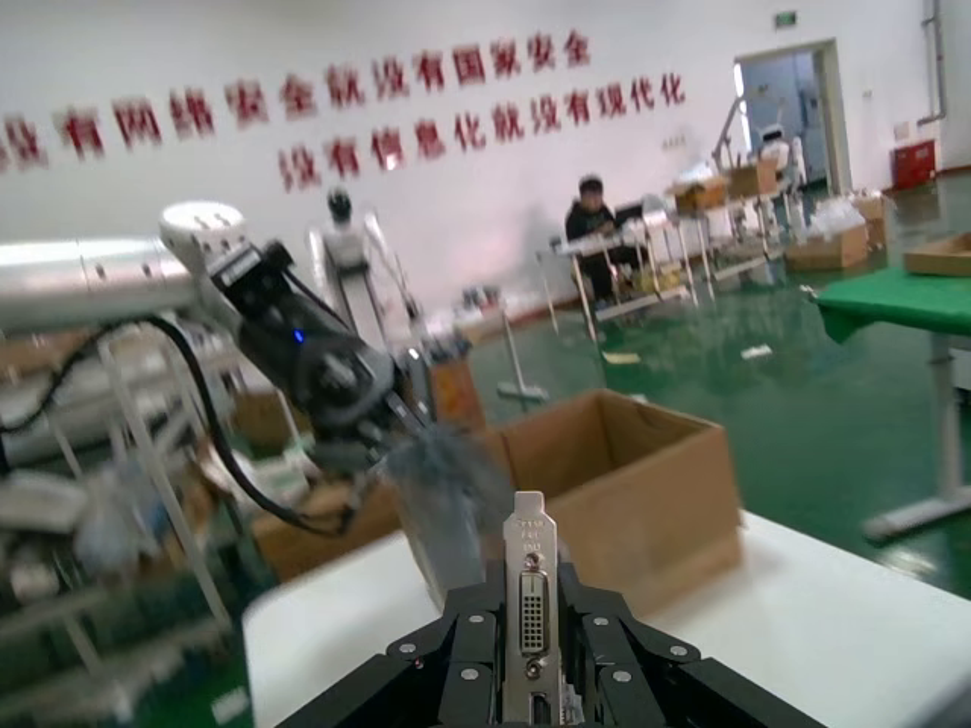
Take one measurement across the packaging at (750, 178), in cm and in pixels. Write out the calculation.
Actual size: about 36.1 cm
Endpoints: (729, 180), (776, 177)
Size in pixels = sqrt((776 - 729)^2 + (180 - 177)^2) = 47 px
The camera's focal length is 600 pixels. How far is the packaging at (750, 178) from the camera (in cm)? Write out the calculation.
Distance from the camera = focal length * actual size / size in pixels = 600 * 36.1 / 47 = 460.9 cm
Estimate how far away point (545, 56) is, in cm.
506.8
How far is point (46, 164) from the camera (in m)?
4.122
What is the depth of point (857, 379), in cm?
262.6
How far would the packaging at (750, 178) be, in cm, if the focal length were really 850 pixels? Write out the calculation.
Distance from the camera = focal length * actual size / size in pixels = 850 * 36.1 / 47 = 652.9 cm
